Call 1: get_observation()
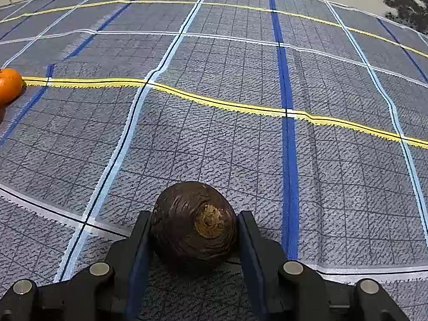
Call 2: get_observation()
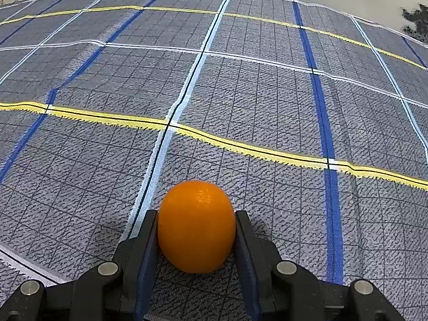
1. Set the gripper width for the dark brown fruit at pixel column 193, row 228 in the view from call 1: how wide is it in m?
0.034
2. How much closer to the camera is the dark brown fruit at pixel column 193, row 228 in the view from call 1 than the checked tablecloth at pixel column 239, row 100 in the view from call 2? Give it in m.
0.088
